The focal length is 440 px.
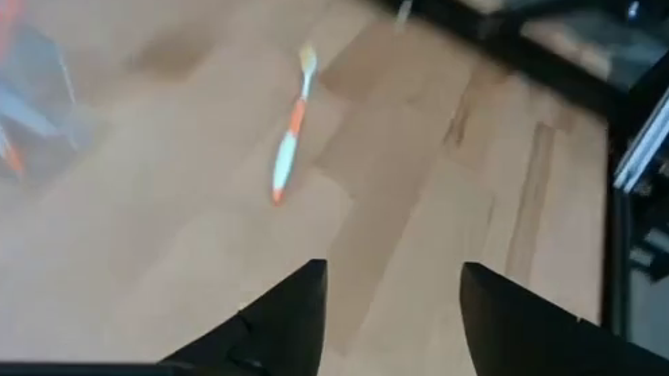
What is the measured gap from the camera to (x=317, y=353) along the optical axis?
0.093 meters

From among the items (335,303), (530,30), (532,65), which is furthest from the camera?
(530,30)

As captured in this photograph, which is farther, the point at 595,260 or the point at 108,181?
the point at 595,260

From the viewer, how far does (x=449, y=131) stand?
1.516 ft

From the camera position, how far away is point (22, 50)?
0.372 m

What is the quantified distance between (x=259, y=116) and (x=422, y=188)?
163mm

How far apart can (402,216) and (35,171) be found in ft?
0.915

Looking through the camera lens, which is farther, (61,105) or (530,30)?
(530,30)

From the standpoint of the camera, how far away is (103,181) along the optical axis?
1.056ft

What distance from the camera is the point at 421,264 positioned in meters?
0.353

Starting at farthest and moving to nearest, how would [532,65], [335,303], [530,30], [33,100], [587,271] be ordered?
[530,30]
[532,65]
[587,271]
[33,100]
[335,303]

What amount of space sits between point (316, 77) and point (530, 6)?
288 mm

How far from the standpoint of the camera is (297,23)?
1.635 ft

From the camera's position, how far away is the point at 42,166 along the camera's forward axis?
1.038ft

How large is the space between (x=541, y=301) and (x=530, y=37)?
617 millimetres

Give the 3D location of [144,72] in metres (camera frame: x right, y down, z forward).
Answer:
(-0.167, -0.102, 0.394)

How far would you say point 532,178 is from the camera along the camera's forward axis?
45.5cm

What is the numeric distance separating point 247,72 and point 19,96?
0.184 metres

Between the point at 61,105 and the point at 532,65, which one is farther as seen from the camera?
the point at 532,65

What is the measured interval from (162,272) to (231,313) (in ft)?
0.176

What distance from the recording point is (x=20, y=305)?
0.857 feet

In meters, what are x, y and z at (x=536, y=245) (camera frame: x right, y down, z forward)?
(0.190, 0.055, 0.400)

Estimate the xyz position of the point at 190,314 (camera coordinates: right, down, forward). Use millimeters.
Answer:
(-93, 82, 283)
